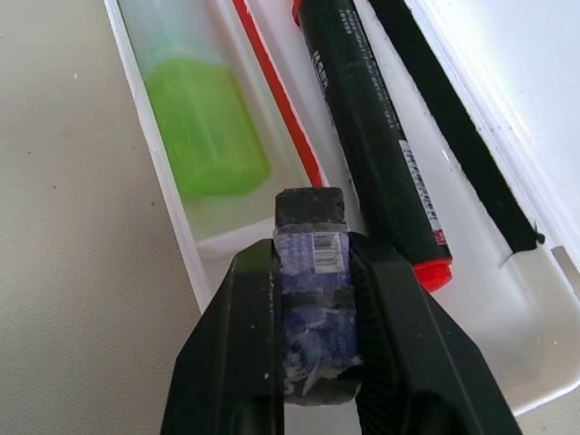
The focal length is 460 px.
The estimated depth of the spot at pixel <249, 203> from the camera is 12 cm.
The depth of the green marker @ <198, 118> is 11 cm.
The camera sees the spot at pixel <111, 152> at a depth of 12 cm.
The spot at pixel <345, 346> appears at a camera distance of 7 cm.
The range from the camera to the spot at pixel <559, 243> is 11 cm.
